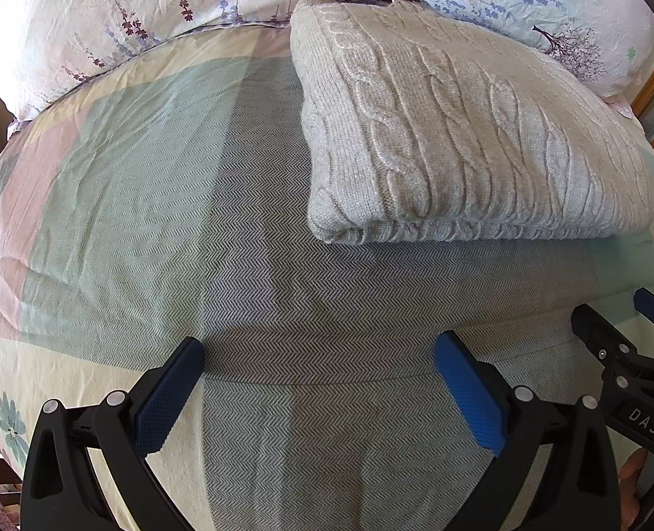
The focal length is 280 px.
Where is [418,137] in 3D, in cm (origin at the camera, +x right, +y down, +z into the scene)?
(3.3, -4.6, 8.9)

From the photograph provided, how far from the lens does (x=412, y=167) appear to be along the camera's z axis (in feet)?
0.292

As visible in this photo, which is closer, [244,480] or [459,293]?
[244,480]

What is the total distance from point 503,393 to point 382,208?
0.072 metres

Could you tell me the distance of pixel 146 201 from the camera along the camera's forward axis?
0.128 meters

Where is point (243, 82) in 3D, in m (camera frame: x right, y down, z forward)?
(-0.056, -0.127, 0.158)

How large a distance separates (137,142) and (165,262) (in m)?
0.099

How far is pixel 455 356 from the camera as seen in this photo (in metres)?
0.091

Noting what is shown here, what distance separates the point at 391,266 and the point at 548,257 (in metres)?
0.101

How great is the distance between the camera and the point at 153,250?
0.119 meters

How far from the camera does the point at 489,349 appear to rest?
11.1cm

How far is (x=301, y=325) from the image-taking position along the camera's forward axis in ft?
0.368

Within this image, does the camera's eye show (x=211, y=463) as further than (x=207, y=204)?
No

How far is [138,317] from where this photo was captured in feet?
0.361

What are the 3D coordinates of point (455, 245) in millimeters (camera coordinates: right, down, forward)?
(62, -9, 125)

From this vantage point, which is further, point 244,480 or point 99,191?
point 99,191

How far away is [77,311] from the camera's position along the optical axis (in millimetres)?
108

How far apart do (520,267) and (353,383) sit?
105 mm

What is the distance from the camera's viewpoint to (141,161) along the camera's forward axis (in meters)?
0.137

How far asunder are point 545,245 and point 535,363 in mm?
68

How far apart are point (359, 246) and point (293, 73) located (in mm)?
138
